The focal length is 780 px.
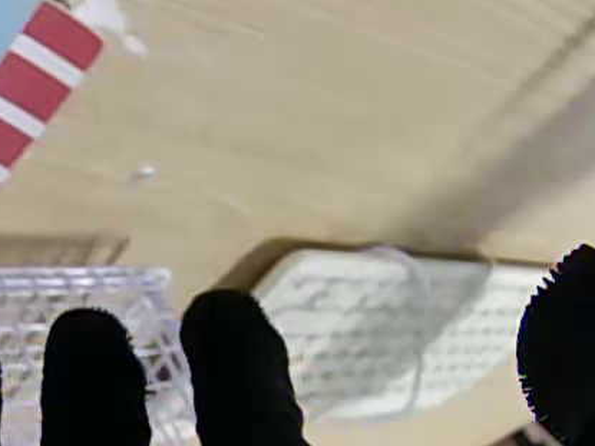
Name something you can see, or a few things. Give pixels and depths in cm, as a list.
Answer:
- keyboard (394,333): 43.5 cm

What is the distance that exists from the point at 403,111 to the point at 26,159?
140 millimetres

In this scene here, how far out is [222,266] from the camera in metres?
0.33

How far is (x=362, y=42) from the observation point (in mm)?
251

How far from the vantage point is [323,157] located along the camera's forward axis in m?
0.30

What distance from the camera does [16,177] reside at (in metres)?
0.23

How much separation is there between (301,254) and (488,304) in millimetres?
198

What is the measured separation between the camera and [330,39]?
24.3 cm

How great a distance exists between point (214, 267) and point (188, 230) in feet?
0.13

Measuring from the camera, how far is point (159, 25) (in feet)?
0.67

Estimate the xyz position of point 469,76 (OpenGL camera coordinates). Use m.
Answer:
(0.060, 0.052, -0.296)

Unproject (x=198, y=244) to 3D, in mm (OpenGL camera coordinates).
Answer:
(-40, -9, -309)

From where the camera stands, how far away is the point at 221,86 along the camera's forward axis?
0.24 meters

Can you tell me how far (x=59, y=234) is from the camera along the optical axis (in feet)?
0.85
